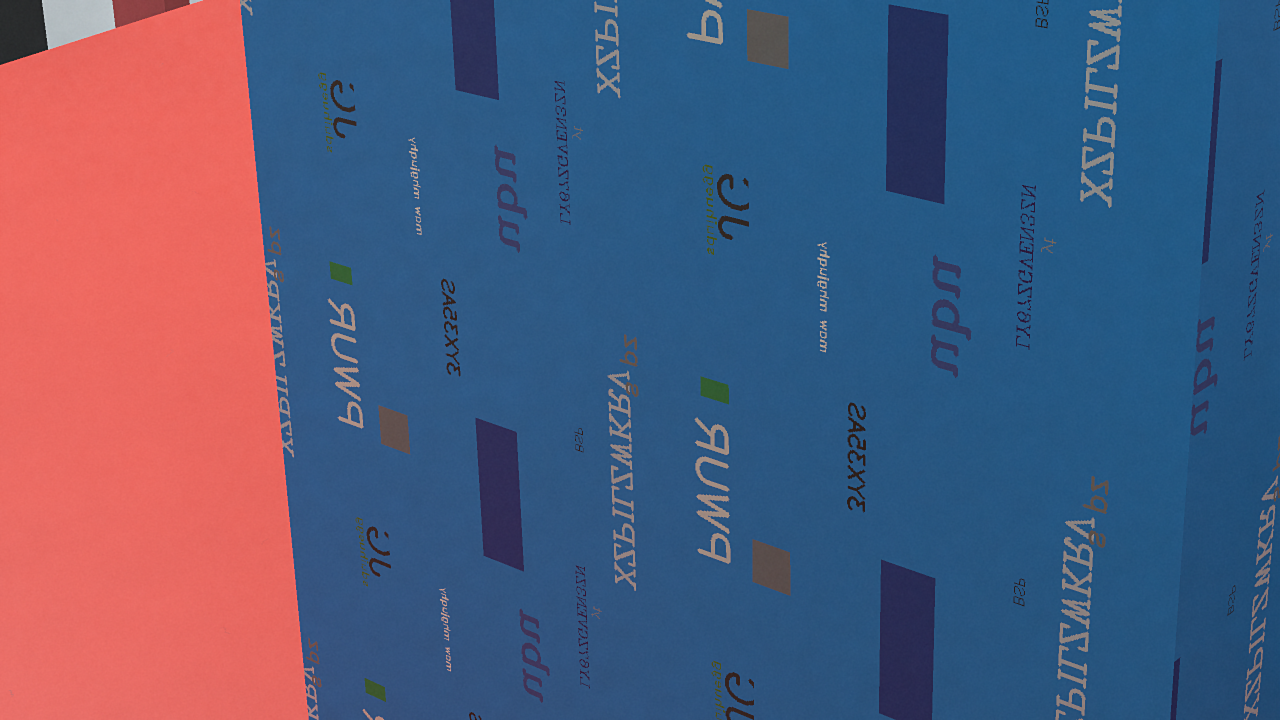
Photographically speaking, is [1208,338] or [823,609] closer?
[1208,338]

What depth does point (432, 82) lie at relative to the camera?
34.1 centimetres

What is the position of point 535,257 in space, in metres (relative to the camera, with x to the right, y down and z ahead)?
(-0.015, -0.015, 0.338)

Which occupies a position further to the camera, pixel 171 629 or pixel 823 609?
pixel 171 629

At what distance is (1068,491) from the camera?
289 millimetres

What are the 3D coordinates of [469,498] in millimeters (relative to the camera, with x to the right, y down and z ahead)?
(-26, 21, 365)

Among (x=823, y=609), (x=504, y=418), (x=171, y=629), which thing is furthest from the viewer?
(x=171, y=629)

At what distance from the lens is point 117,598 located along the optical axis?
51.3cm

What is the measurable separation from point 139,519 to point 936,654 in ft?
0.927

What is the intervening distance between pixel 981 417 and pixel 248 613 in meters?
0.250

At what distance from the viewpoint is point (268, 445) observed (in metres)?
0.583

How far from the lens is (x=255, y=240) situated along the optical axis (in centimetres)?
72.0

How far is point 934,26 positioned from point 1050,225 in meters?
0.027

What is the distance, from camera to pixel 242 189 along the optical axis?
76.5 cm

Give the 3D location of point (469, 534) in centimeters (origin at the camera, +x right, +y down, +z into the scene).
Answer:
(-2.6, 2.7, 36.8)

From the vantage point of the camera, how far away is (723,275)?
315 millimetres

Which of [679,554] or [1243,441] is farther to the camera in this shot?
[679,554]

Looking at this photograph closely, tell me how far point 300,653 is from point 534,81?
0.198 m

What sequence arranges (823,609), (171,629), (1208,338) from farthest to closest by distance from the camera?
(171,629) > (823,609) > (1208,338)

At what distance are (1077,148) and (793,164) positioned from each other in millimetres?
42

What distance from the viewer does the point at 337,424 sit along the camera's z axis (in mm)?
381

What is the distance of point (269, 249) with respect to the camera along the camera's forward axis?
1.242 ft
